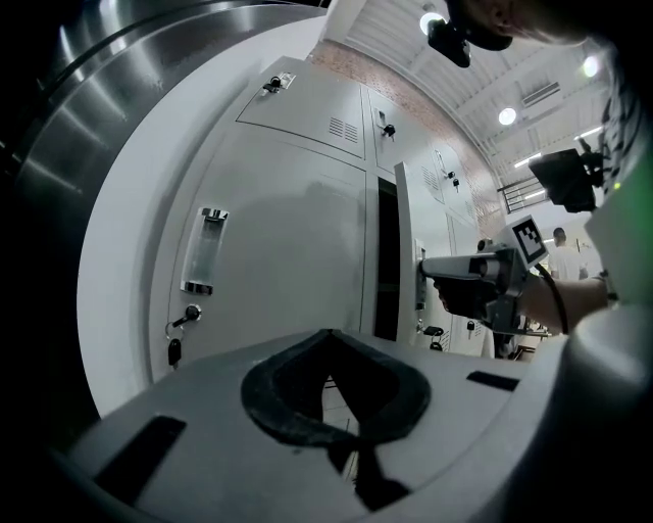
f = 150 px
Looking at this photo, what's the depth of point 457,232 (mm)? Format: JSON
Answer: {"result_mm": 386}
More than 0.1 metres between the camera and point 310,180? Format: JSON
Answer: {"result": true}
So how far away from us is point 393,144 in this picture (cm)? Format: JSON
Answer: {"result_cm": 33}
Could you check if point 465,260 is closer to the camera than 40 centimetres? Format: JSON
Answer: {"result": true}
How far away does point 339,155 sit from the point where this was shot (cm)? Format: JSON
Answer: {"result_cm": 26}
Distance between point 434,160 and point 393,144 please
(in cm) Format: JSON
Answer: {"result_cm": 22}
